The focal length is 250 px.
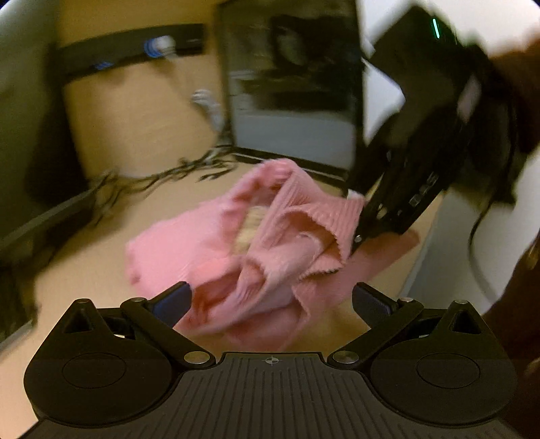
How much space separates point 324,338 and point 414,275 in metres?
0.140

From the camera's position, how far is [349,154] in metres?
0.410

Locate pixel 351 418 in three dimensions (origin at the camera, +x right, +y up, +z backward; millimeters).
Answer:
(17, -41, -38)

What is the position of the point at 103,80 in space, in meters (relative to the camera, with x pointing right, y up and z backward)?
(-0.361, 0.309, -0.393)

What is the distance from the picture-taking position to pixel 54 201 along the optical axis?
0.259 meters

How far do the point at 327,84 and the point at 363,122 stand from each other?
96mm

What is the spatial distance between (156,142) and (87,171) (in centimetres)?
18.3

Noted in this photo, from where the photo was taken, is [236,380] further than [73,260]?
No

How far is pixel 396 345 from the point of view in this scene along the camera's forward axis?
6.0 centimetres

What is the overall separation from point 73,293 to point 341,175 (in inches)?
18.79

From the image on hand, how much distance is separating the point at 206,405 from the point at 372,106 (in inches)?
18.25

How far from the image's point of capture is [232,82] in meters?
0.529

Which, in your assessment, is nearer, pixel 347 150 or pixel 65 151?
pixel 65 151

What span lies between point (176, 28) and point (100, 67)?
0.207 m

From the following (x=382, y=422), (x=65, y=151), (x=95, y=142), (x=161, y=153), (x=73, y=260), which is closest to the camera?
(x=382, y=422)

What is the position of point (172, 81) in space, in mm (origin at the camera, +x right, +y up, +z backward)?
(-237, 348, -516)

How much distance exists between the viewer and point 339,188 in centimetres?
45.8

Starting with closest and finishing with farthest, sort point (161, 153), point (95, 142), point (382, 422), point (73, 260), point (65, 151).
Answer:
point (382, 422) → point (65, 151) → point (73, 260) → point (95, 142) → point (161, 153)

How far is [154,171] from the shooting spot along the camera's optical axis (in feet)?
1.850

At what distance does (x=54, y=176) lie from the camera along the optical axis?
0.252 metres

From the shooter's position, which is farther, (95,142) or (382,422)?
(95,142)

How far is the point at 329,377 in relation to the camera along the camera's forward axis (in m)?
0.052

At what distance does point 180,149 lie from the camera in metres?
0.599
